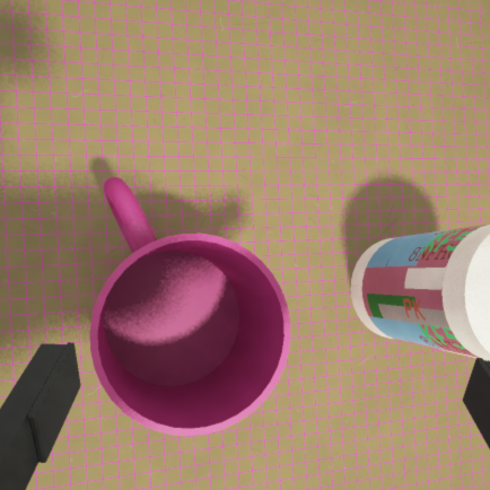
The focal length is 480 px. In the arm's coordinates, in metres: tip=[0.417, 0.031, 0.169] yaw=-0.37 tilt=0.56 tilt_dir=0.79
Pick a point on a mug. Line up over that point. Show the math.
Mug: pixel (186, 327)
Going straight down, the gripper lands at: (186, 318)
Offset right in the image ≈ 0.000 m
Offset up in the image ≈ -0.006 m
Image right, in the arm's axes = (cos(yaw), sin(yaw)) = (cos(-0.37), sin(-0.37)) = (0.932, -0.362)
Image up, in the arm's axes = (-sin(yaw), cos(yaw)) = (0.362, 0.932)
Move = offset right × image right + offset up × image up = 0.000 × (0.932, -0.362) + (-0.006) × (0.362, 0.932) = (-0.002, -0.006) m
Target = tip + move = (0.417, 0.031) + (-0.002, -0.006) = (0.415, 0.025) m
Length of the move = √((-0.002)² + (-0.006)²) = 0.006 m
Lined up before the move (within 0.02 m)? 0.006 < 0.02, so yes
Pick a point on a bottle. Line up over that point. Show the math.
Bottle: pixel (482, 291)
Going straight down, the gripper lands at: (186, 318)
Offset right in the image ≈ 0.110 m
Offset up in the image ≈ 0.022 m
Image right, in the arm's axes = (cos(yaw), sin(yaw)) = (cos(-0.37), sin(-0.37)) = (0.932, -0.362)
Image up, in the arm's axes = (-sin(yaw), cos(yaw)) = (0.362, 0.932)
Move = offset right × image right + offset up × image up = 0.110 × (0.932, -0.362) + 0.022 × (0.362, 0.932) = (0.110, -0.019) m
Target = tip + move = (0.417, 0.031) + (0.110, -0.019) = (0.527, 0.012) m
Length of the move = √(0.110² + (-0.019)²) = 0.112 m
Lined up before the move (within 0.02 m)? 0.112 ≥ 0.02, so no
